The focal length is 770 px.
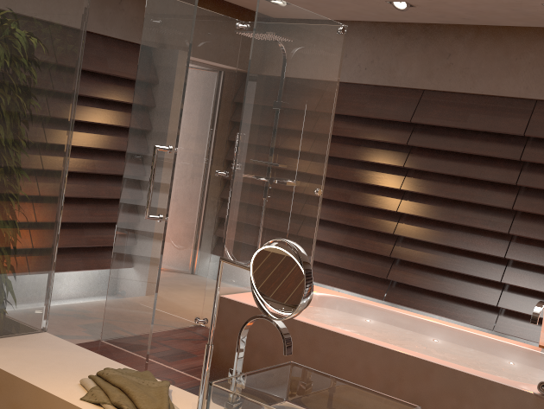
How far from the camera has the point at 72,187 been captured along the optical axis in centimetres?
583

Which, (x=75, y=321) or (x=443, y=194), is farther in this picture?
(x=443, y=194)

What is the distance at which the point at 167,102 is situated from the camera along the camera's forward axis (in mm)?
4214

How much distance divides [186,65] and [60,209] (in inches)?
57.6

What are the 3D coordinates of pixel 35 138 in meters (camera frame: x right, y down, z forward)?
(-0.80, -0.22, 2.65)

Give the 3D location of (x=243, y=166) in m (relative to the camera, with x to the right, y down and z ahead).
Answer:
(-0.16, -0.21, 4.33)

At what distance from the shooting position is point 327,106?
488 cm

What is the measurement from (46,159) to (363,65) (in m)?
4.41

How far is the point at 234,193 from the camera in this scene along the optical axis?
431 centimetres

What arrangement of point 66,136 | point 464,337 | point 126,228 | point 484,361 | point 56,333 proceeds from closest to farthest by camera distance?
point 66,136 → point 484,361 → point 464,337 → point 126,228 → point 56,333

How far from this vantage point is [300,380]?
83.6 inches

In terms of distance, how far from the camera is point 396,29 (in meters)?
6.47

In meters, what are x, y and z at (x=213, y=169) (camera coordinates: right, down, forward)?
(-0.41, -0.25, 5.46)

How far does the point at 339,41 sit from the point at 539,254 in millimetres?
2258

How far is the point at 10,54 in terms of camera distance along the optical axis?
253 centimetres

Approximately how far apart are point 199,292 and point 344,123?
84.8 inches

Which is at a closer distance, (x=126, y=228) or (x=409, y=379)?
(x=409, y=379)

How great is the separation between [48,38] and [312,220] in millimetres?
2626

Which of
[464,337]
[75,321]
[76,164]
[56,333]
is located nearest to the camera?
[464,337]

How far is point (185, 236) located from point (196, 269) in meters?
0.29

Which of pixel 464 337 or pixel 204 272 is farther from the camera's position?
pixel 204 272

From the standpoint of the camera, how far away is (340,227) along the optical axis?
679 centimetres

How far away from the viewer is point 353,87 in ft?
22.3
